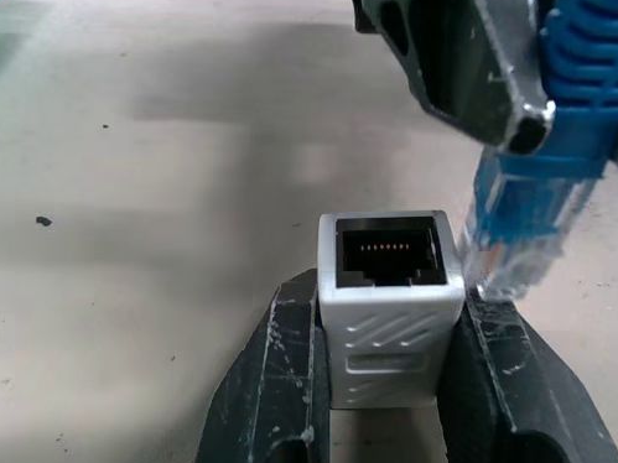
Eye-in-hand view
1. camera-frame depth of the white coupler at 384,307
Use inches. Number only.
2.8
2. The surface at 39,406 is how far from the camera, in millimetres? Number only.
88
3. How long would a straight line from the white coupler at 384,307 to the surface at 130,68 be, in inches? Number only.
5.9
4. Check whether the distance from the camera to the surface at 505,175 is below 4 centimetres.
no
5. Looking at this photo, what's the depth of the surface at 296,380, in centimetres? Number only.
6.3
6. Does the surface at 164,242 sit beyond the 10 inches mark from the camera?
no
